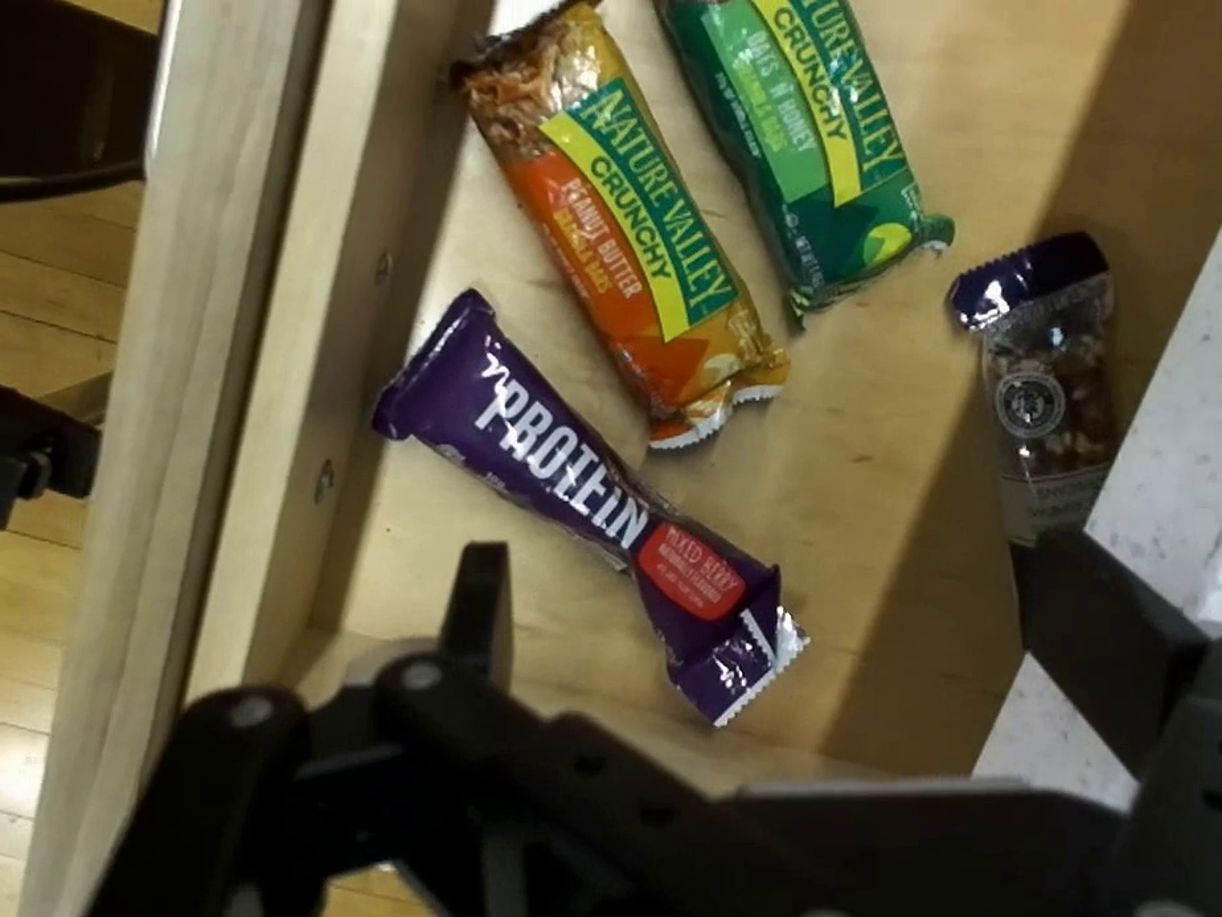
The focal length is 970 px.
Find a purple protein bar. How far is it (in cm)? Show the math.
Pixel: (581, 498)
Edges: (417, 352), (773, 680)
Size in the image = √((773 − 417)² + (680 − 352)²) = 484 px
True size ≈ 14.6 cm
Depth = focal length × true size ÷ size in the image = 970 × 14.6 ÷ 484 = 29.3 cm
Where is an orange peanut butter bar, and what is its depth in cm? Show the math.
Pixel: (634, 252)
Edges: (555, 260), (686, 191)
Size in the image = √((686 − 555)² + (260 − 191)²) = 148 px
True size ≈ 4.0 cm
Depth = focal length × true size ÷ size in the image = 970 × 4.0 ÷ 148 = 26.2 cm
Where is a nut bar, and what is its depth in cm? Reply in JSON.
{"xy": [1050, 384], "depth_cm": 29.5}
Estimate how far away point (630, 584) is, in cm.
31.5
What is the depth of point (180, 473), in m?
0.188
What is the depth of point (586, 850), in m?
0.082
